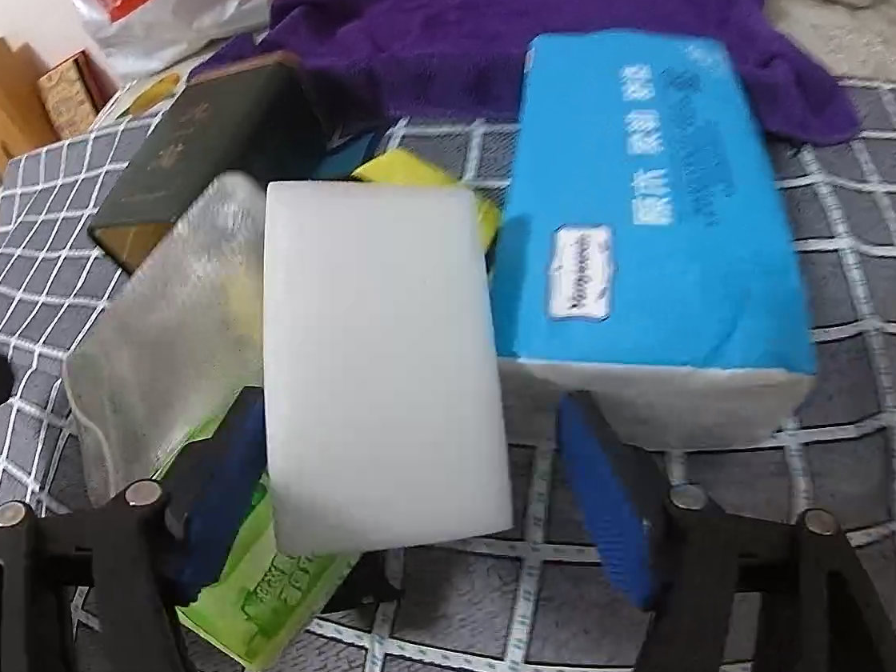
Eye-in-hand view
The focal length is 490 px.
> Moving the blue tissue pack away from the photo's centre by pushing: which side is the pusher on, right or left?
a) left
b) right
a) left
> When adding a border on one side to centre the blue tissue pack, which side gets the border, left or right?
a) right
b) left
a) right
